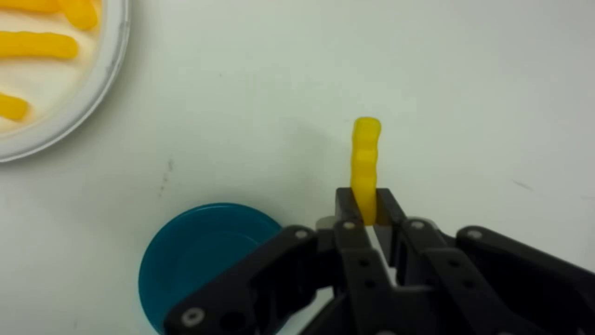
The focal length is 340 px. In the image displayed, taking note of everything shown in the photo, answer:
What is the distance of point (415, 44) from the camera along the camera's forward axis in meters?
0.21

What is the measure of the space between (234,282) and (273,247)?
20 millimetres

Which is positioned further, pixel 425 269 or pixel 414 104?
pixel 414 104

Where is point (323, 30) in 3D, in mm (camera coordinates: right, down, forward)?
(15, -84, 206)

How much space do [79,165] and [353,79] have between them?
174mm

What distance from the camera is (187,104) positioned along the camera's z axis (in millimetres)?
206

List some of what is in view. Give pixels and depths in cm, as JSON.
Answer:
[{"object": "table", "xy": [465, 70], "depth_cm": 21.6}, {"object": "single yellow fry", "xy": [365, 158], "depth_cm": 16.2}]

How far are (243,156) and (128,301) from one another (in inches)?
4.72

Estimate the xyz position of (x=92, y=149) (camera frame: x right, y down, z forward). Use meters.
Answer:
(-0.124, -0.012, 0.204)

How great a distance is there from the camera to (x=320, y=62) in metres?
0.21

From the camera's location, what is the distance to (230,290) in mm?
94

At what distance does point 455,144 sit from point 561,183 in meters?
0.08

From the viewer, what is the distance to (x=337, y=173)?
219mm

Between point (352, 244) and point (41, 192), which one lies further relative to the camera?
point (41, 192)

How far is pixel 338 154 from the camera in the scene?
0.22m

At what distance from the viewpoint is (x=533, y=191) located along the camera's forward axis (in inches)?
9.13

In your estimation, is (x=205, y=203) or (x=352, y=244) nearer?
(x=352, y=244)

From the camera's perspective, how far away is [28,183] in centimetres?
20.3
